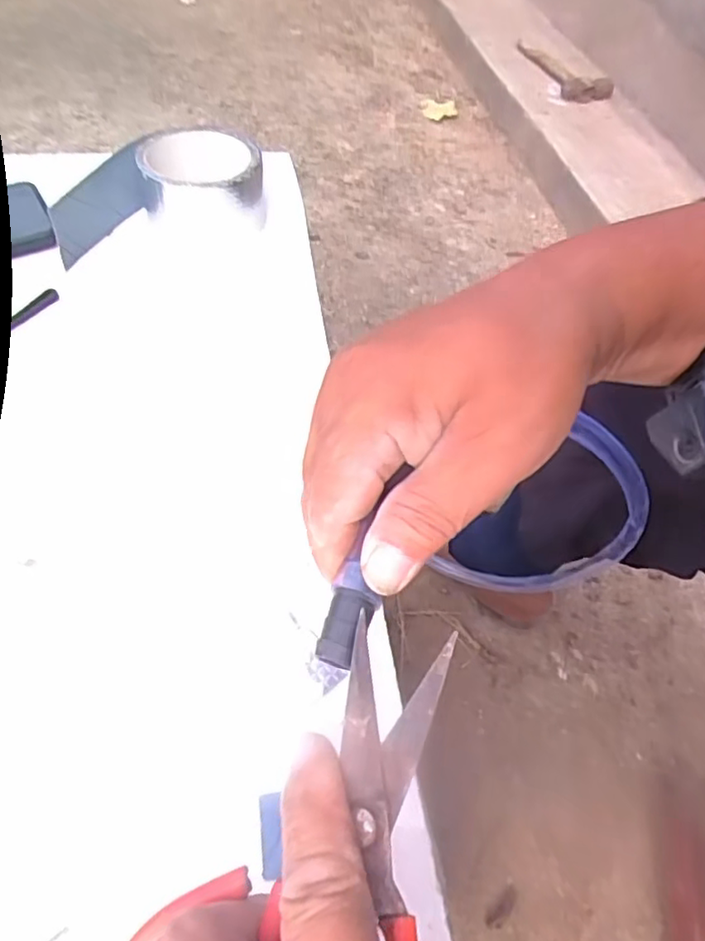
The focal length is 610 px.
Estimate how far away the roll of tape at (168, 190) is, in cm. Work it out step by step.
Opposite edges: (49, 218), (261, 160)
Actual span ~ 17.1 cm
Span in pixels = sqrt((261 - 49)**2 + (218 - 160)**2) = 220 px
Distance from the camera = focal length * actual span / span in pixels = 610 * 17.1 / 220 = 47.4 cm
